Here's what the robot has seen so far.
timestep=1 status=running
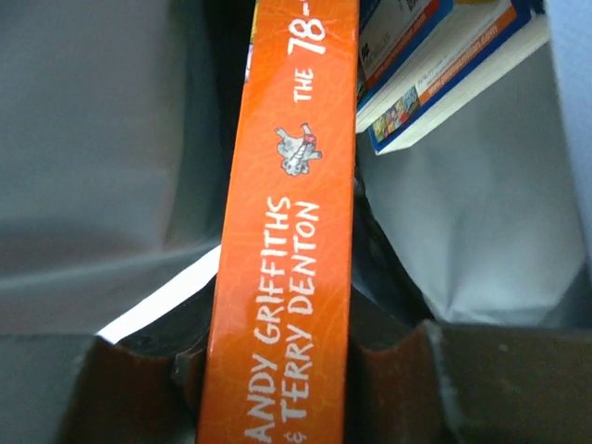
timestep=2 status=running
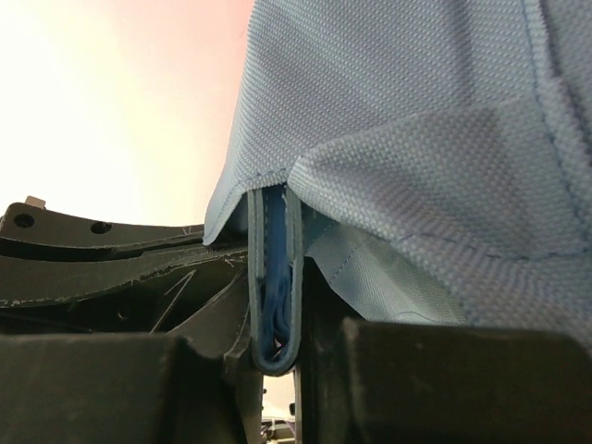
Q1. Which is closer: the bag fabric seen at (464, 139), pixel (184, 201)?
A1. bag fabric seen at (464, 139)

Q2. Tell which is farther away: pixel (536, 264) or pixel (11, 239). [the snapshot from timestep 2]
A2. pixel (11, 239)

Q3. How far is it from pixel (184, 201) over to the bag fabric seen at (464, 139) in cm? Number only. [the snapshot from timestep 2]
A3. 66.3

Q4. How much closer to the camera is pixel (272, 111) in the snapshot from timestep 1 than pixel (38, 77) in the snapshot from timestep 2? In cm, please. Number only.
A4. 57.1

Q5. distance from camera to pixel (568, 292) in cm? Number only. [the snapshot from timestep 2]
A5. 10.0

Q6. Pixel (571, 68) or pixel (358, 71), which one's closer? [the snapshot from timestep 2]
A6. pixel (571, 68)

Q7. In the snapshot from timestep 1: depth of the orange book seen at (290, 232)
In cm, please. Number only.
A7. 8.2

